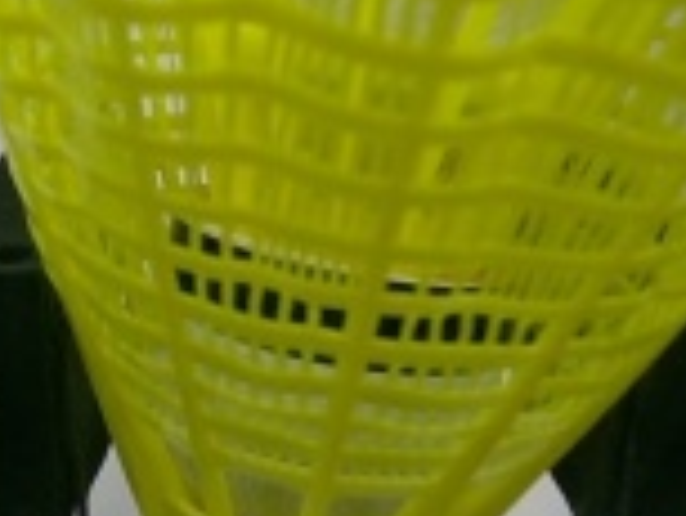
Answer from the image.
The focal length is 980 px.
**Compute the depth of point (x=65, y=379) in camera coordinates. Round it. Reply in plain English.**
Roughly 0.08 metres from the viewpoint.

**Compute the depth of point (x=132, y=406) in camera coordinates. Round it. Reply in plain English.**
Roughly 0.07 metres from the viewpoint.

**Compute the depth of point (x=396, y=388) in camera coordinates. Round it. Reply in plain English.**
Roughly 0.07 metres from the viewpoint.

